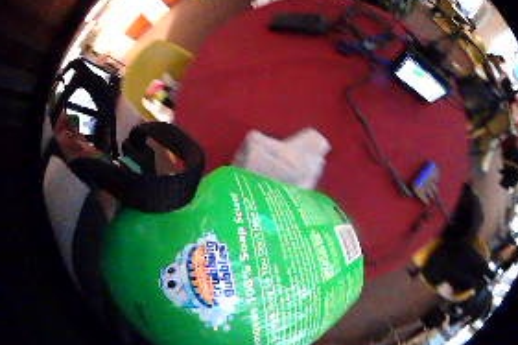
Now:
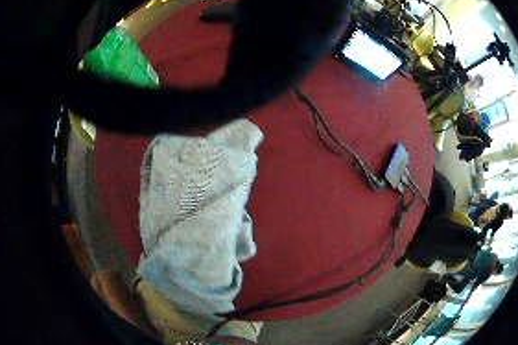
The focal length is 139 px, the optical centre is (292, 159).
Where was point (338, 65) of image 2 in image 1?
[389, 83]
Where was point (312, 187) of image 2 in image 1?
[355, 186]
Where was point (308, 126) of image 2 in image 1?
[359, 138]
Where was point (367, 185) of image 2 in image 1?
[398, 193]
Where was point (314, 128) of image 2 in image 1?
[363, 140]
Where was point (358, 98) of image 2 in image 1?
[403, 117]
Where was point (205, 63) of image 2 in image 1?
[277, 75]
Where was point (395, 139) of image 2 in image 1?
[429, 157]
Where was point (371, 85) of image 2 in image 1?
[416, 104]
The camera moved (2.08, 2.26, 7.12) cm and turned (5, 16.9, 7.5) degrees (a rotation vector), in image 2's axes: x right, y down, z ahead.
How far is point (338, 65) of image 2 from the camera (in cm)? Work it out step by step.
In image 1: (389, 83)
Lens distortion: too large to triangulate
Depth by eye ≈ 24.1 cm
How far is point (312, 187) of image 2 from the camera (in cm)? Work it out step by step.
In image 1: (355, 186)
Lens distortion: small
Without the rotation = (355, 186) rotated by (-5, -16.9, -7.5) degrees = (314, 191)
Disparity in y = 191 - 187 = 4 px, too small to triangulate
Depth by eye ≈ 19.2 cm
